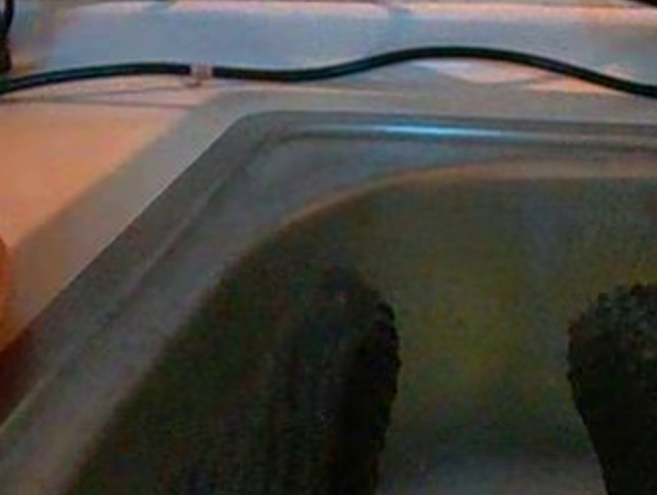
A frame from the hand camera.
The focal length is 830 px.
Could you estimate how far the point at (365, 296) is from the camera?
It's about 9.6 cm away.
i need the depth for the point at (31, 47)
Its depth is about 42.9 cm.
Report the depth value at the point at (556, 108).
I'd say 36.1 cm.
Which is closer to where the photo was taken from, the point at (564, 90) or the point at (546, 192)?
The nearer one is the point at (546, 192).
which one is more distant the point at (621, 239) or the point at (253, 455)
That's the point at (621, 239).
